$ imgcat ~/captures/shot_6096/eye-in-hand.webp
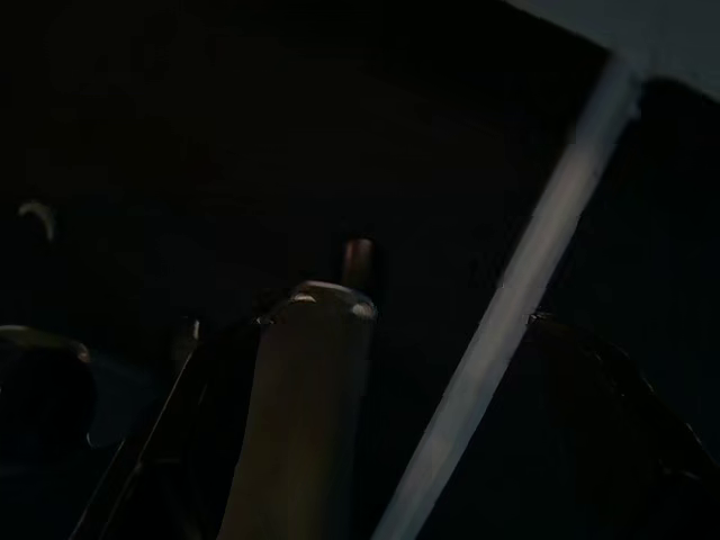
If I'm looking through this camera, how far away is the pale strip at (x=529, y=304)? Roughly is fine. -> about 642mm
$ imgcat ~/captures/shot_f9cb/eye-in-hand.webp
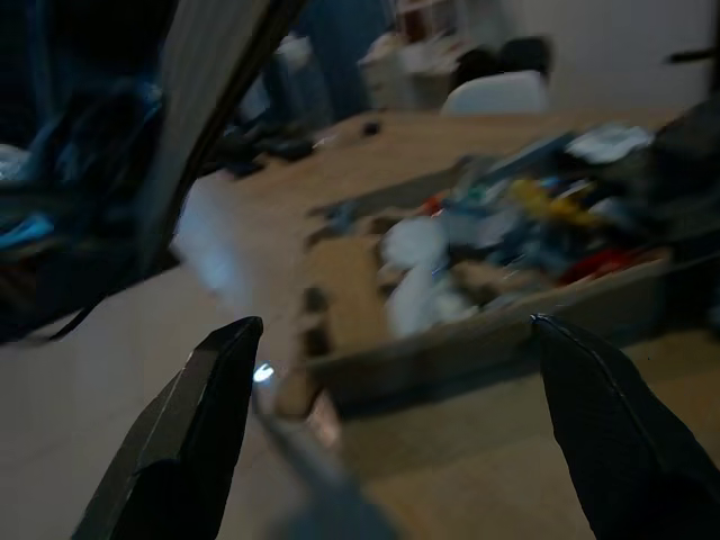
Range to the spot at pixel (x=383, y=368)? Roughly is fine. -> about 245mm
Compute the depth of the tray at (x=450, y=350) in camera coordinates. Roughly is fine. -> about 244mm
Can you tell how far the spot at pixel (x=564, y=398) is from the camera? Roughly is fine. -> about 91mm
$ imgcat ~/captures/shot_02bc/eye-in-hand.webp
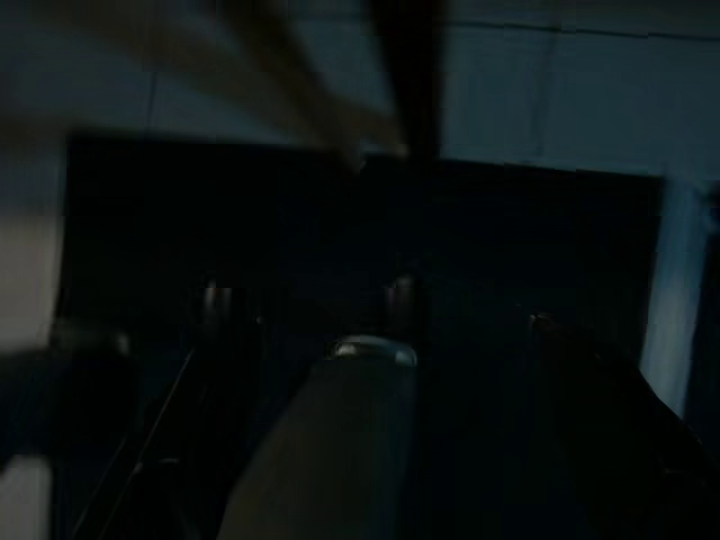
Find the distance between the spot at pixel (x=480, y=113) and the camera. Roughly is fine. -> about 627mm
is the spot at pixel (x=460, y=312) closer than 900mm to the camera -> yes
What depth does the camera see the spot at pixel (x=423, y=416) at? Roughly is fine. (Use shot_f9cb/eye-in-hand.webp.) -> about 253mm
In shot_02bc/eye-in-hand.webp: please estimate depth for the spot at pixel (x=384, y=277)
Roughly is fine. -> about 640mm
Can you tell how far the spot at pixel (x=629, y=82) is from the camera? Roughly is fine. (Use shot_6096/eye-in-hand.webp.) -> about 647mm
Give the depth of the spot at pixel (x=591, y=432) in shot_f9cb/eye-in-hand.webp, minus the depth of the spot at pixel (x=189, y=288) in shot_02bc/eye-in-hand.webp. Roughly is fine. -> -608mm
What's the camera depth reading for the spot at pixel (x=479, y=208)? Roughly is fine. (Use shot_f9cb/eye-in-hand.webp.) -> about 368mm
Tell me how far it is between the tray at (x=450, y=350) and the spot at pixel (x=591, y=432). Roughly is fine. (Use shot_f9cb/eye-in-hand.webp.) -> about 165mm
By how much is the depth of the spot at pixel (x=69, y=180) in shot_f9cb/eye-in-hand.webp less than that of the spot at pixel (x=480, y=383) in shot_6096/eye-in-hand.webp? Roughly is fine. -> 475mm
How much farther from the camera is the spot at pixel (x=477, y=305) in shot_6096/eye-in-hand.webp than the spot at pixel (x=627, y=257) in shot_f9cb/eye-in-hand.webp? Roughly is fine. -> 375mm
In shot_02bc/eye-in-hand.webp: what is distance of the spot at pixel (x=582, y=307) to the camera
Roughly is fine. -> about 599mm
